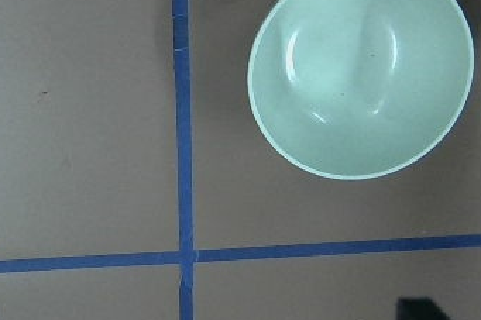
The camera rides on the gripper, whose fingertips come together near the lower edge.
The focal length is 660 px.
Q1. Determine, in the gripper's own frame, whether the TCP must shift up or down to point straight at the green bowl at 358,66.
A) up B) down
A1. A

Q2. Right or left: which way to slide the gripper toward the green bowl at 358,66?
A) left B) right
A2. B

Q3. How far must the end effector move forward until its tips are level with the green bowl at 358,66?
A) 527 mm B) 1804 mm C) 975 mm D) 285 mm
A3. D

